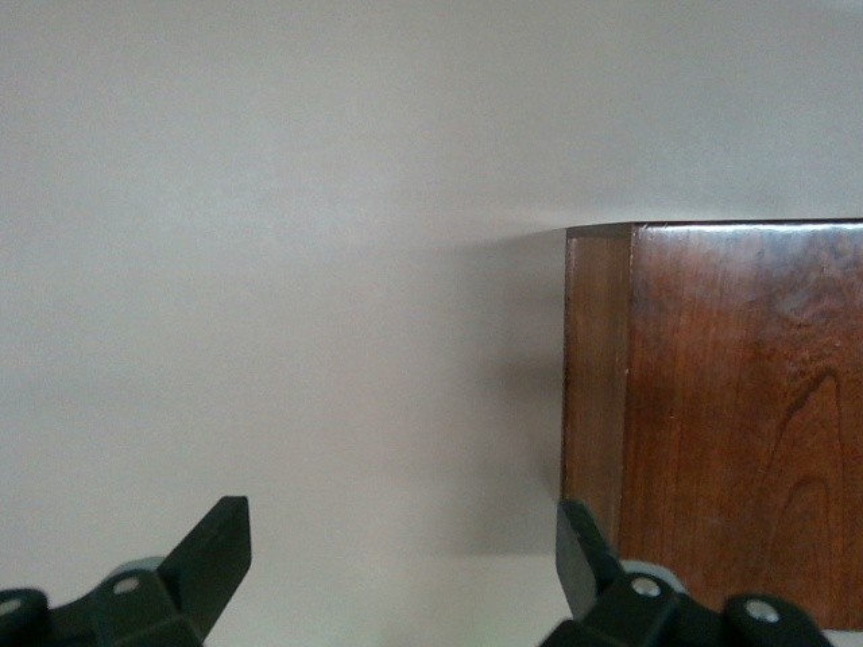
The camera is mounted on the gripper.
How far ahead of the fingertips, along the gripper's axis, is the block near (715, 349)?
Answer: ~24.2 centimetres
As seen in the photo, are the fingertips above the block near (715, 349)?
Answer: no
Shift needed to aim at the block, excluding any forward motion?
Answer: right: 22.6 centimetres, then up: 2.5 centimetres
